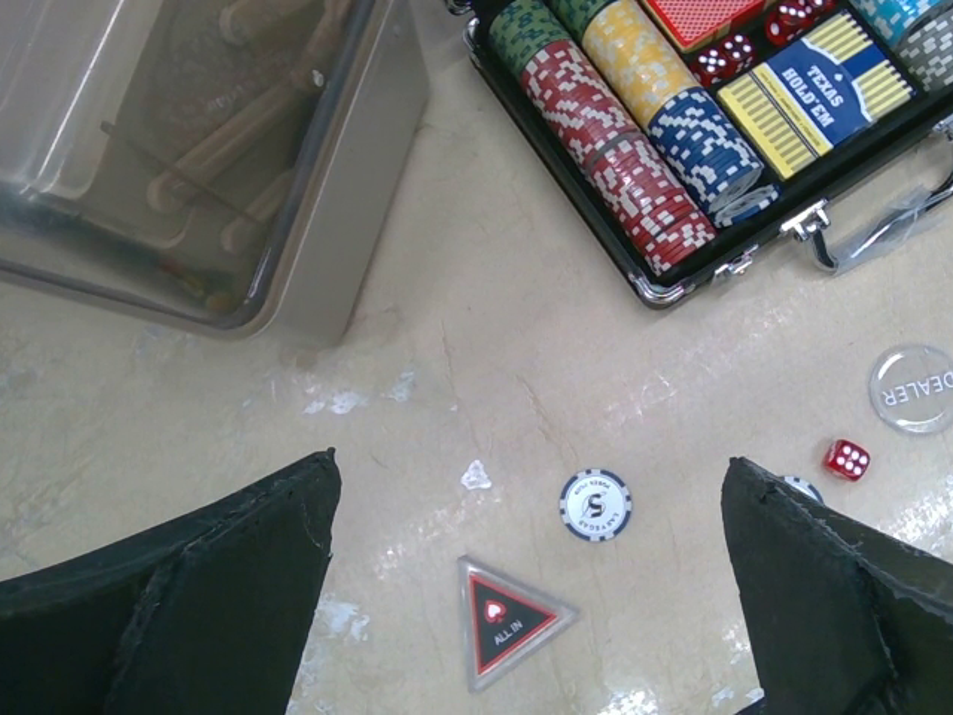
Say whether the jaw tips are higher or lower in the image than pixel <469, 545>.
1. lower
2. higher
2. higher
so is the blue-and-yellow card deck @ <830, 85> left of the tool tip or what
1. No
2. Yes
1. No
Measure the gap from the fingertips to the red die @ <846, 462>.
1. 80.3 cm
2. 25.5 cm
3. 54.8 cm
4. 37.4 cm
2. 25.5 cm
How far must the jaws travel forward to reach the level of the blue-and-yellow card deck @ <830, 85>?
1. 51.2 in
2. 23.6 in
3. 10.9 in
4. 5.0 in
3. 10.9 in
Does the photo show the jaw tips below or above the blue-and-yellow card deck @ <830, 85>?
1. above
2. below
2. below
